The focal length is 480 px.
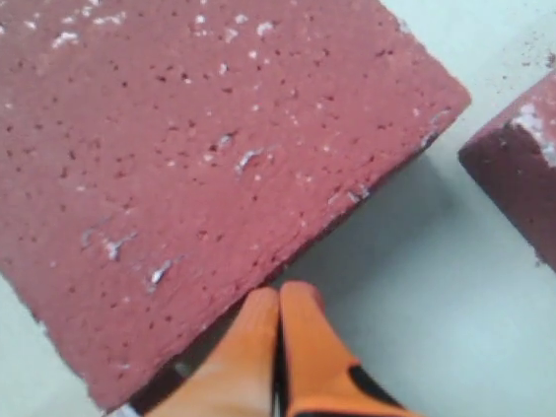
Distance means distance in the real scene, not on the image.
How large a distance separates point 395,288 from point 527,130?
0.07 metres

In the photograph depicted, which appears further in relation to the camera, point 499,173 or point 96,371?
point 499,173

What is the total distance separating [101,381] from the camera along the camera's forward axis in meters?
0.11

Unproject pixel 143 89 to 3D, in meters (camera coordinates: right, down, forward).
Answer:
(-0.034, -0.030, 0.123)

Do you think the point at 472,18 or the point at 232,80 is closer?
the point at 232,80

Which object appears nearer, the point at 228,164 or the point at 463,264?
the point at 228,164

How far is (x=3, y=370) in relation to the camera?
172 mm

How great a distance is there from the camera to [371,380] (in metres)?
0.08

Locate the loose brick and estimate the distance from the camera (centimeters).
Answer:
(169,155), 12.1 centimeters

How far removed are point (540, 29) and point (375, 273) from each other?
0.11 meters

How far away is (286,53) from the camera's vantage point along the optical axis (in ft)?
0.41

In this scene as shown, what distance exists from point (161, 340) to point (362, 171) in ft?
0.20

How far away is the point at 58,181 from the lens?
119 millimetres

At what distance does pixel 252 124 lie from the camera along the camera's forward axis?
0.402ft

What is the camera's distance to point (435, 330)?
16.9 centimetres

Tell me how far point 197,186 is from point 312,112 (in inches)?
1.36

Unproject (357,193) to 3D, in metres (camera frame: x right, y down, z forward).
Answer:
(0.020, -0.004, 0.120)

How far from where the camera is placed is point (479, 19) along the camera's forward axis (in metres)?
0.18
